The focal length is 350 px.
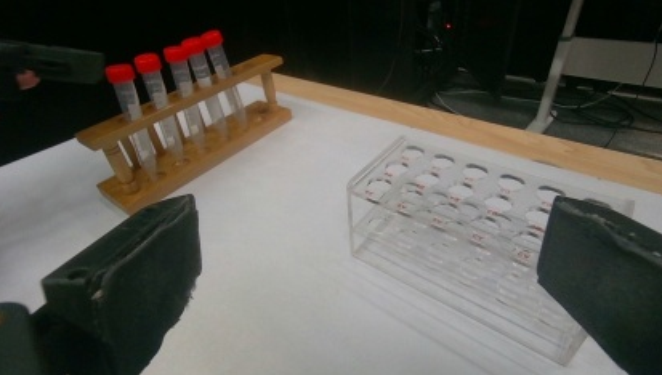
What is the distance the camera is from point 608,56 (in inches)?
51.59

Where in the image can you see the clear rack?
(465, 229)

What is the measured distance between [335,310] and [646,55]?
5.246ft

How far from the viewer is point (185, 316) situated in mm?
252

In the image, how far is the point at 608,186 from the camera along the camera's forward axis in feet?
1.045

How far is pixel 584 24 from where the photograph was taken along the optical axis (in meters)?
1.494

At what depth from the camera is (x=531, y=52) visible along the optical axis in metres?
1.866

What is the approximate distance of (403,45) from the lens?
61.17 inches

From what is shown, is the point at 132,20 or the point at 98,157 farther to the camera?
the point at 132,20

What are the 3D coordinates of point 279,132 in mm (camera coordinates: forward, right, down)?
(461, -68, -73)

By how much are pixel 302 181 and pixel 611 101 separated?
1949 millimetres

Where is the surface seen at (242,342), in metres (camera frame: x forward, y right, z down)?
(0.232, -0.059, 0.104)

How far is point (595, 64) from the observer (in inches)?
53.19

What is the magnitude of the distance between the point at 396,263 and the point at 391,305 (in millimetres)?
38

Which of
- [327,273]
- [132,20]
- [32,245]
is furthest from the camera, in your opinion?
[132,20]

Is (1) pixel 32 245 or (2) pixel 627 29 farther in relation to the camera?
(2) pixel 627 29

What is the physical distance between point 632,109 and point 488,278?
1.914 m

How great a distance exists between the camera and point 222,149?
0.411 m
